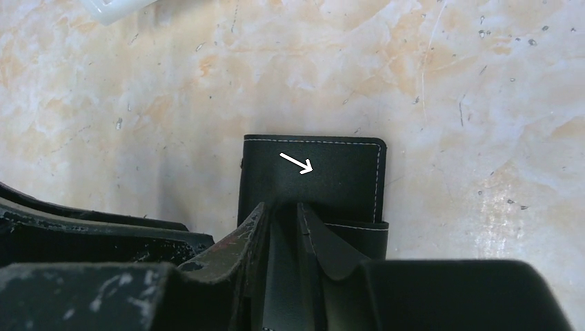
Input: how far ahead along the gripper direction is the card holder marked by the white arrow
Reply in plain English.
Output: 22 mm ahead.
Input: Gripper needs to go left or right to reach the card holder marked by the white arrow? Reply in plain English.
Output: Hmm, right.
